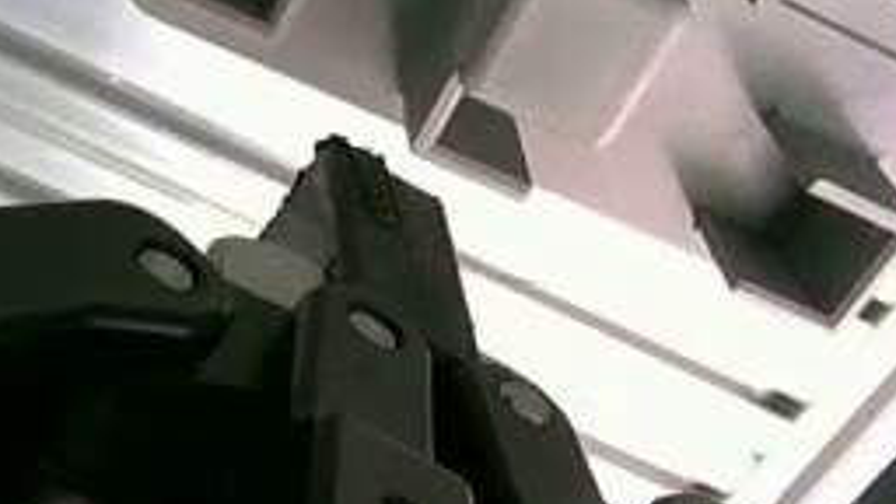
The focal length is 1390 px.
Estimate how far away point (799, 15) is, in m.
0.343
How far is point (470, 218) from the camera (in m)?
0.396
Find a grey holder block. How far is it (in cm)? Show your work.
Location: (817, 250)
Opposite edges: (752, 292), (859, 153)
Span in pixels = √((859 − 752)² + (292 − 153)²) = 175 px
Real span ≈ 4.5 cm
Distance = focal length × real span / span in pixels = 1390 × 4.5 / 175 = 35.7 cm
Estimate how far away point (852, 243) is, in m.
0.360
